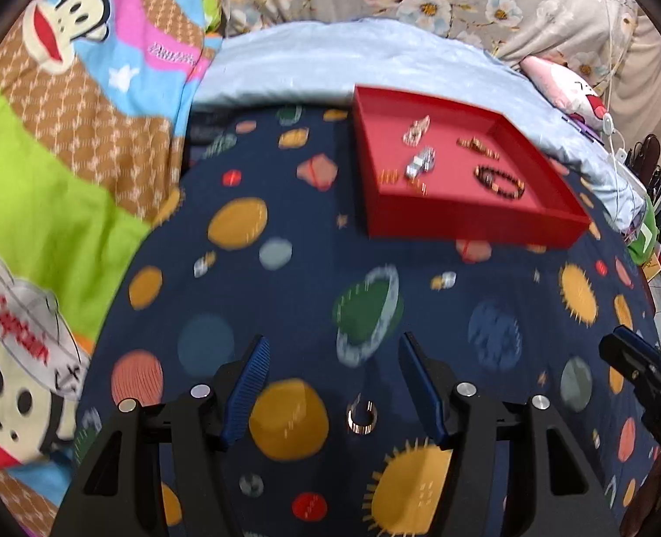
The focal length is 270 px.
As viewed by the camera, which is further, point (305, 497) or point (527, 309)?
point (527, 309)

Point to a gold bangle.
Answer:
(388, 175)

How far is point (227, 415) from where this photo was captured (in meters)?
0.07

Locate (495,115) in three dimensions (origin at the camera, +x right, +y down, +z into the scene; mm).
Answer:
(256, -237, 308)

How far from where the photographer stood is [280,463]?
11.8 cm

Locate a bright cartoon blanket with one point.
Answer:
(69, 135)

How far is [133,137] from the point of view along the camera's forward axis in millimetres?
253

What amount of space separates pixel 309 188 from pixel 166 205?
5.79 inches

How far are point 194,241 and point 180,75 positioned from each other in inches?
13.91

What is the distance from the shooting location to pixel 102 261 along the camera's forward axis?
0.20 m

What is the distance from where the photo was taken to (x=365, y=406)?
14.0 cm

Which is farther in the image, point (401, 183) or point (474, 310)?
point (401, 183)

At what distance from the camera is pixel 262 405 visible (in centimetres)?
13.7

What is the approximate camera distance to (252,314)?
16.9 cm

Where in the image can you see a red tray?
(463, 221)

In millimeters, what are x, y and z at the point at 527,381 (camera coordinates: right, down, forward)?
(144, 83, 144)

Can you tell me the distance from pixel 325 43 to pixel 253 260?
0.69 m

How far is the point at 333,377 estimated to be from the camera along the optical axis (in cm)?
14.9

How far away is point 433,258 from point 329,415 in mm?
137

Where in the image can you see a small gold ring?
(360, 416)

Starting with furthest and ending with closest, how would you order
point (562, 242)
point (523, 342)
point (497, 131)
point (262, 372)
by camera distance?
1. point (497, 131)
2. point (562, 242)
3. point (523, 342)
4. point (262, 372)
